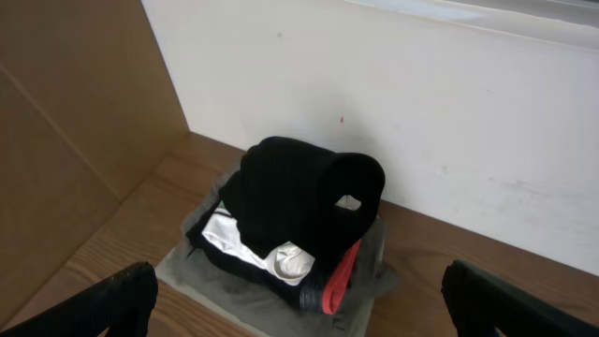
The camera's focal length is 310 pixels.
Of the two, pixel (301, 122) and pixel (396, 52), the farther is pixel (301, 122).
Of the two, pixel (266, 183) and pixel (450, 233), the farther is pixel (450, 233).
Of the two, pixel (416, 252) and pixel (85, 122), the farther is pixel (416, 252).
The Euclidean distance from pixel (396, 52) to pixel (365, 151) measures 0.189m.
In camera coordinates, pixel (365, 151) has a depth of 0.532m.
